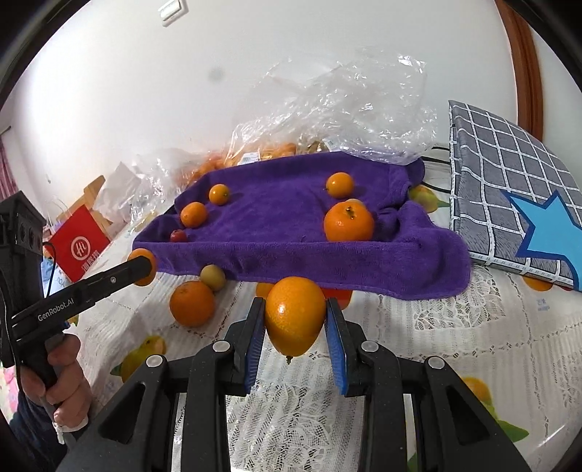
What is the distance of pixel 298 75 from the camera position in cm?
37.7

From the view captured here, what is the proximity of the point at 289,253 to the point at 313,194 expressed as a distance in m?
0.133

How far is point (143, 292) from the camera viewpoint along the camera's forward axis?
0.226m

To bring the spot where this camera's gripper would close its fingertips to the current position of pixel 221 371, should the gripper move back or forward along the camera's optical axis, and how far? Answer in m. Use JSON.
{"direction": "back", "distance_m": 0.062}

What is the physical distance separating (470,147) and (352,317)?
264 mm

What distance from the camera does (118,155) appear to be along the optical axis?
0.623m

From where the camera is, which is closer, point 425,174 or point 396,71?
point 396,71

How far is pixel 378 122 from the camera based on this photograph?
0.282m

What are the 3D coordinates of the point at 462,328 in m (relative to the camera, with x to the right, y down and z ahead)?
(0.114, 0.055, 0.114)

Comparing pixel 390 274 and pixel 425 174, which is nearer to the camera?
pixel 390 274

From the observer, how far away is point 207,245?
0.196 meters

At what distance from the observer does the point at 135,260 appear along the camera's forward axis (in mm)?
152

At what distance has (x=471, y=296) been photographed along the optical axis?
0.127 m

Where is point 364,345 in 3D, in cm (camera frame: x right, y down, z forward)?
(2.7, 3.8, 7.8)

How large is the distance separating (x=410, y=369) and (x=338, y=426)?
0.211 ft

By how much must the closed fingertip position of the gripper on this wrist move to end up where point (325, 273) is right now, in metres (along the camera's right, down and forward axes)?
(0.022, -0.017, 0.039)

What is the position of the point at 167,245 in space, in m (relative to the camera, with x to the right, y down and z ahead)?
(-0.140, -0.002, 0.219)

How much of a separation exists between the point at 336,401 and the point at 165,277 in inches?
9.06

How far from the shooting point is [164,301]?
20.8 centimetres

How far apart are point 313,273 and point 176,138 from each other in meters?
0.624

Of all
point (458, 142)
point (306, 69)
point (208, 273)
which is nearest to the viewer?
point (208, 273)

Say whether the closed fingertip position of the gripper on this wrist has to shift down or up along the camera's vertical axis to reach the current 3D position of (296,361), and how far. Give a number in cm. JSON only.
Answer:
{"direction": "down", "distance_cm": 3.8}

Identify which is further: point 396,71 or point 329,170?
point 329,170

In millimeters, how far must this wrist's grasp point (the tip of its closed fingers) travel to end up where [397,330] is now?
70

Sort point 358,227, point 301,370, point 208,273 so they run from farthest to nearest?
1. point 208,273
2. point 358,227
3. point 301,370

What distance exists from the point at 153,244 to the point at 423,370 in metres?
0.278

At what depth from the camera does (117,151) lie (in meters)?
0.613
